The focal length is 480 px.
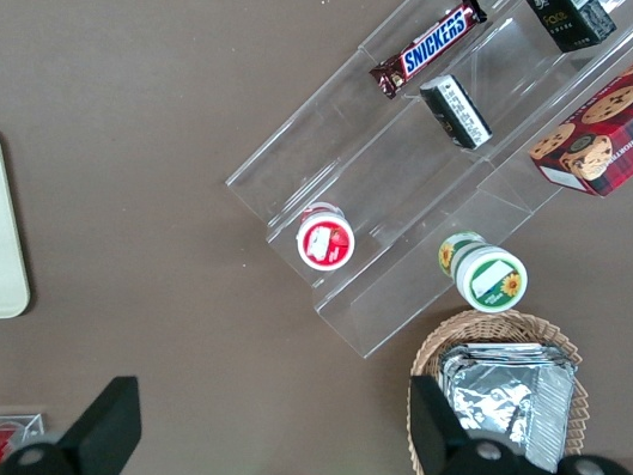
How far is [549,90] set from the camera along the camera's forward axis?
55.7cm

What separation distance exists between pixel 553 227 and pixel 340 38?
0.36 meters

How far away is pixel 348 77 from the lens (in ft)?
1.84

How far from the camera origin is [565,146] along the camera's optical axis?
1.309 ft

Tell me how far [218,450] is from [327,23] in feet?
1.97

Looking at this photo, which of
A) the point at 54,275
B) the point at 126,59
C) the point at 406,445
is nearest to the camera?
the point at 126,59

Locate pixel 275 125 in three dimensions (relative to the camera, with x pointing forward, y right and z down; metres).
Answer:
(0.577, -0.050, -0.138)

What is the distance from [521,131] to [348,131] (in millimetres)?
194

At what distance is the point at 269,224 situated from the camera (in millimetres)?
602

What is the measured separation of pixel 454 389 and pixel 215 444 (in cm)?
34.7

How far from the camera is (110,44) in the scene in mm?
547

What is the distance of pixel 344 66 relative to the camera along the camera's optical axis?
558 millimetres

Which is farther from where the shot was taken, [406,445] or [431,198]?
[406,445]

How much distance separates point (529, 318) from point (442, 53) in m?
0.35

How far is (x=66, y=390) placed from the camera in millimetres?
674

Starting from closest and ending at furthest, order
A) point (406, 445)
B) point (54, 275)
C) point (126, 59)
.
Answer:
point (126, 59)
point (54, 275)
point (406, 445)

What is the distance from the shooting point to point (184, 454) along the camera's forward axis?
0.70 m

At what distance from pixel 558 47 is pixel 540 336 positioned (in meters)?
0.35

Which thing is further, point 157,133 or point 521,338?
point 521,338

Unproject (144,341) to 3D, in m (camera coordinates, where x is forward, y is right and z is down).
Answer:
(0.653, -0.235, 0.142)

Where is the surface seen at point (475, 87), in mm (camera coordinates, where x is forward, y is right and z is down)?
(568, 191, -180)

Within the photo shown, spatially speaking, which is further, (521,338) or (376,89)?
(521,338)

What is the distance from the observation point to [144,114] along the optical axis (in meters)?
0.57
